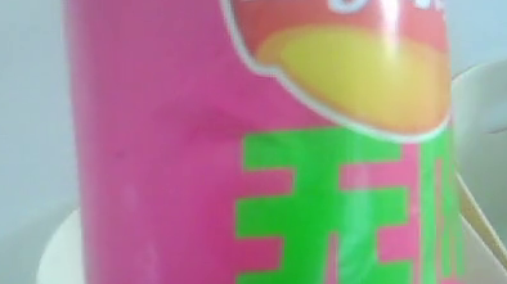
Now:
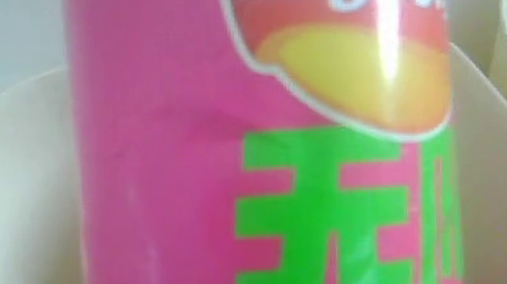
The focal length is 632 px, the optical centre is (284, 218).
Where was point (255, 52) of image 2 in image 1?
moved
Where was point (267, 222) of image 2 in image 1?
moved
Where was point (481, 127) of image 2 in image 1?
hidden
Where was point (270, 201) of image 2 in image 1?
moved
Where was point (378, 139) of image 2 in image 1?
moved
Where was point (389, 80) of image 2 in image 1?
moved
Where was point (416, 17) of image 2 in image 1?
moved
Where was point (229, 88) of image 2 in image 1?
moved
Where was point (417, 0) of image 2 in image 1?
moved
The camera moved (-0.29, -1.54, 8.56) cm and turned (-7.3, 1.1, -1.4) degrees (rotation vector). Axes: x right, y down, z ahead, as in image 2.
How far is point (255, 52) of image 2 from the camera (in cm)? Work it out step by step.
Same point in image 1: it moved, so can't triangulate
Depth by eye: about 8.3 cm
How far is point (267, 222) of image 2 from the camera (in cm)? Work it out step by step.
Same point in image 1: it moved, so can't triangulate
Depth by eye: about 8.4 cm
